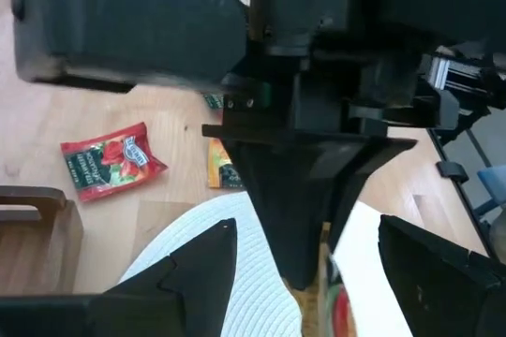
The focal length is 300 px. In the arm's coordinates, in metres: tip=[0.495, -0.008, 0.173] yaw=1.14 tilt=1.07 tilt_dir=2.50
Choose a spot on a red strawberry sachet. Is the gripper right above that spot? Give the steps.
Red strawberry sachet: pixel (111, 162)
Where the gripper would land: (295, 236)
Gap right in the image ≈ -0.112 m
Gap up in the image ≈ 0.122 m
Image right, in the arm's axes = (cos(yaw), sin(yaw)) = (cos(1.14), sin(1.14)) = (0.418, 0.909)
Image up, in the arm's axes = (-sin(yaw), cos(yaw)) = (-0.909, 0.418)
Move = gap right * image right + gap up * image up = -0.112 * (0.418, 0.909) + 0.122 * (-0.909, 0.418) = (-0.158, -0.051) m
New position = tip + move = (0.495, -0.008) + (-0.158, -0.051) = (0.337, -0.059) m
Distance to move = sqrt((-0.158)^2 + (-0.051)^2) = 0.166 m
Lined up (within 0.02 m)? 0.166 >= 0.02, so no
